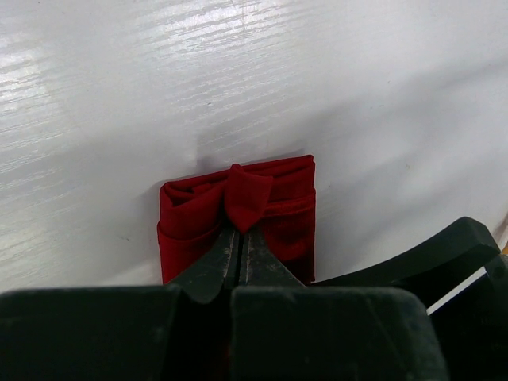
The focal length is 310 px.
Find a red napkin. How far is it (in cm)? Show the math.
Pixel: (271, 194)
Edges: (160, 219), (314, 219)
Size in the image = 314 - 160 = 154 px
Actual size ≈ 7.6 cm
Distance = focal length · actual size / size in the image = 310 · 7.6 / 154 = 15.3 cm
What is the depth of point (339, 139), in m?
0.168
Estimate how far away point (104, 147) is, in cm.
11.8
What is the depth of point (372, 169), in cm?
18.9
